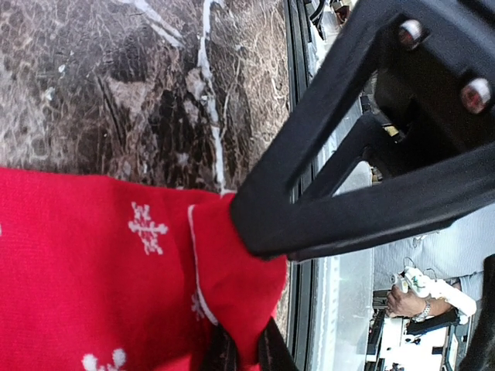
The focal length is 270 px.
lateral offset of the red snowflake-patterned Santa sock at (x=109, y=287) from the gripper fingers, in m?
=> Estimate: 0.034 m to the left.
